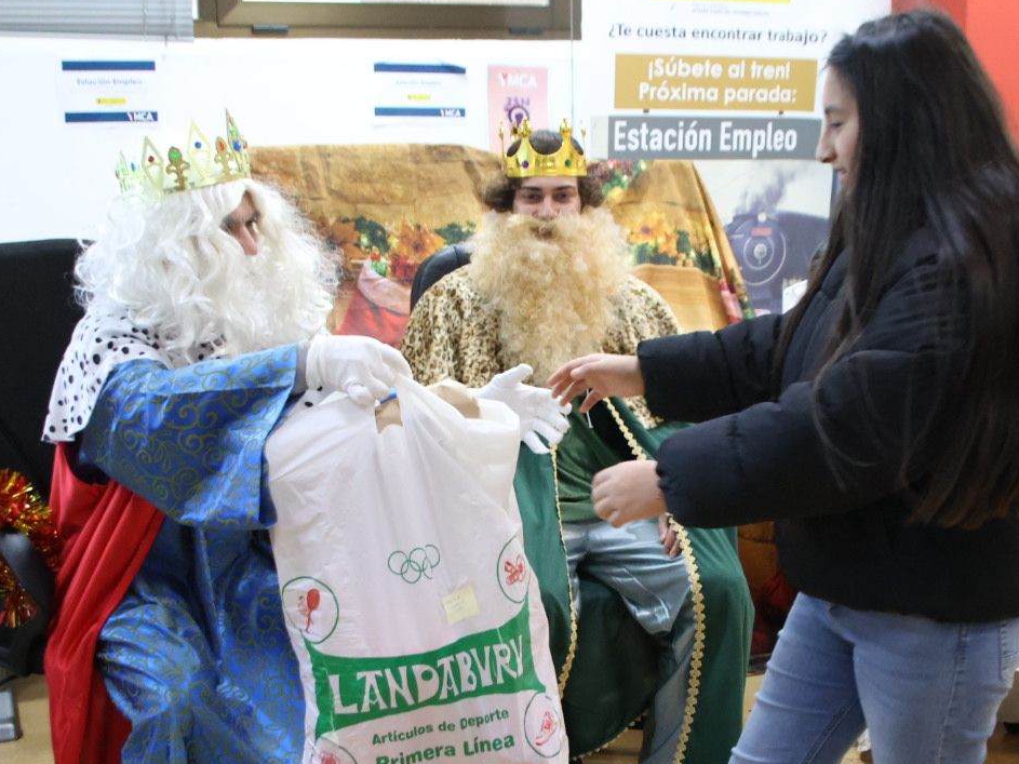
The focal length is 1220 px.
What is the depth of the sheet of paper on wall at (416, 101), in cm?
381.2
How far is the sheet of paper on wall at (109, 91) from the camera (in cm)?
353.9
